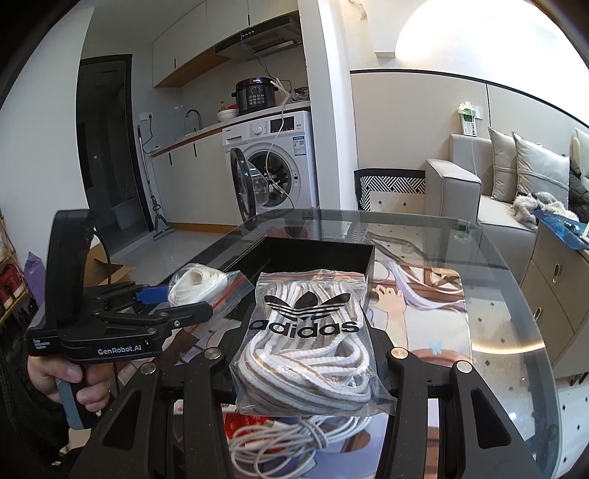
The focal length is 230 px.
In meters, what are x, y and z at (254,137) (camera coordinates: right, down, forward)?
(-0.299, -0.701, 1.193)

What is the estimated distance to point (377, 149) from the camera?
57.99 inches

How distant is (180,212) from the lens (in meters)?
2.00

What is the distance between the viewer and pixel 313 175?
1.23 metres

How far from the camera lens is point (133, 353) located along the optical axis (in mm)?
108

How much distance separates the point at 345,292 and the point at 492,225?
0.99 meters

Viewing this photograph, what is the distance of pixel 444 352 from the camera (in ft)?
0.67

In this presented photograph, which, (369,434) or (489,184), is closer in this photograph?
(369,434)

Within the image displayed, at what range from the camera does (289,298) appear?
4.54 inches

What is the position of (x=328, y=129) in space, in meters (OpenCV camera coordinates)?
(0.122, -0.670, 1.064)

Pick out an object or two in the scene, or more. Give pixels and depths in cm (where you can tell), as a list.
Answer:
- loose white cable (280, 442)
- box (317, 254): 33.1 cm
- round glass table (508, 332)

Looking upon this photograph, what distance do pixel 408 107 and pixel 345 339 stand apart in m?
1.70

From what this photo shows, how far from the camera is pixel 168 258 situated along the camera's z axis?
159.0cm

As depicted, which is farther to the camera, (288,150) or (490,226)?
(288,150)

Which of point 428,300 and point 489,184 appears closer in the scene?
point 428,300

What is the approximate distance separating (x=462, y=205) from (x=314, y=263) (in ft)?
2.60

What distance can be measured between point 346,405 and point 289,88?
169.9 centimetres

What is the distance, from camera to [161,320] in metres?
0.14
